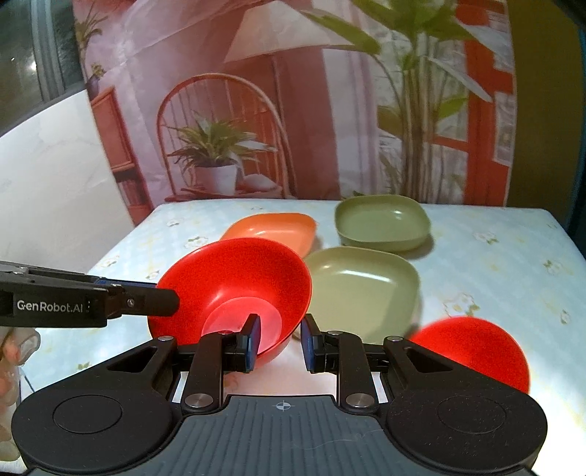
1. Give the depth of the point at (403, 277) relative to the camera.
303 millimetres.
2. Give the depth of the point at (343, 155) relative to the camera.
563 millimetres.
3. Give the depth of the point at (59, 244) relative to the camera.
837 millimetres.
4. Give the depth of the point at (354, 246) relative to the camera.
366 millimetres.
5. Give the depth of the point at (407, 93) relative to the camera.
427 millimetres.
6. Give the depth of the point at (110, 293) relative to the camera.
158 millimetres.
